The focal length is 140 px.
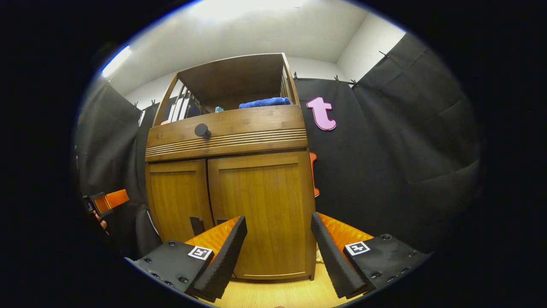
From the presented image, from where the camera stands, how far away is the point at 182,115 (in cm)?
56.5

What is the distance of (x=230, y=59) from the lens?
0.544 m

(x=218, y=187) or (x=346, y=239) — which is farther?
(x=218, y=187)

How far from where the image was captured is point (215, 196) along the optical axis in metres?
0.365

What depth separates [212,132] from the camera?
40.7 centimetres

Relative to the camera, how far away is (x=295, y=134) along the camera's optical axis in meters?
0.408

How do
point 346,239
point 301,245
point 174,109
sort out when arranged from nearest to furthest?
point 346,239 < point 301,245 < point 174,109

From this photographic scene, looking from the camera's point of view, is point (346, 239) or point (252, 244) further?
point (252, 244)

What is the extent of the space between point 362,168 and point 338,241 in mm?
1035

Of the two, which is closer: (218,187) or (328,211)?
(218,187)

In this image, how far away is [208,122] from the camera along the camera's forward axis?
16.33 inches

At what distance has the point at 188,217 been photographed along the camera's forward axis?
0.349 m

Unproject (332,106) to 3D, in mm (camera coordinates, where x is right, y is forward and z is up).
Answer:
(506, 1040, 503)

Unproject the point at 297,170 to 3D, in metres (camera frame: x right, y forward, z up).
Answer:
(0.065, 0.383, -0.041)

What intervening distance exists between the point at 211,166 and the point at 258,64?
0.676 m

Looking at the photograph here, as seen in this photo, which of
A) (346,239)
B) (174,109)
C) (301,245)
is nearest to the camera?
(346,239)

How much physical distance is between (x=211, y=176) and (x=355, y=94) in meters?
1.369

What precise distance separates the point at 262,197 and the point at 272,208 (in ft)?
0.144

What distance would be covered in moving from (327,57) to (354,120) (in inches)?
72.22

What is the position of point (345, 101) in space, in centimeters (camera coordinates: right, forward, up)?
(65.9, 105.9, 58.9)

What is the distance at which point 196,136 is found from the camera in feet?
1.315

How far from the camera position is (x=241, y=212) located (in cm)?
35.6

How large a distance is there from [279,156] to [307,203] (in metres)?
0.174
